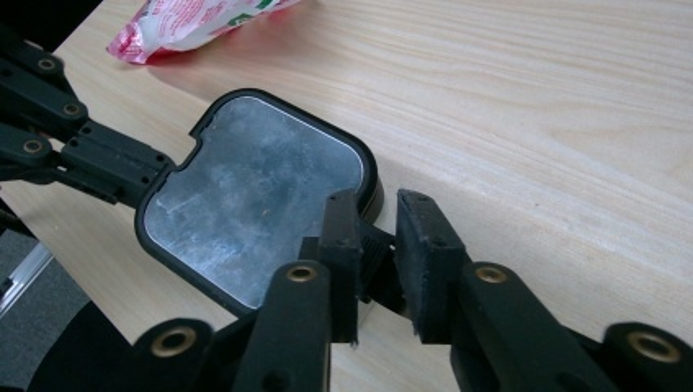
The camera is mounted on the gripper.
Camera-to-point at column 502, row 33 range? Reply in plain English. Somewhere near 0.241 m.
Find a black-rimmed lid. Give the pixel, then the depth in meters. column 245, row 196, 0.116 m
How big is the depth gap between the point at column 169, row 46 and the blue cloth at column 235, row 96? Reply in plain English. I can't tell, because I don't see any blue cloth.
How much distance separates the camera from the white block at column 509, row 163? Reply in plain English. There isn't a white block in this view.
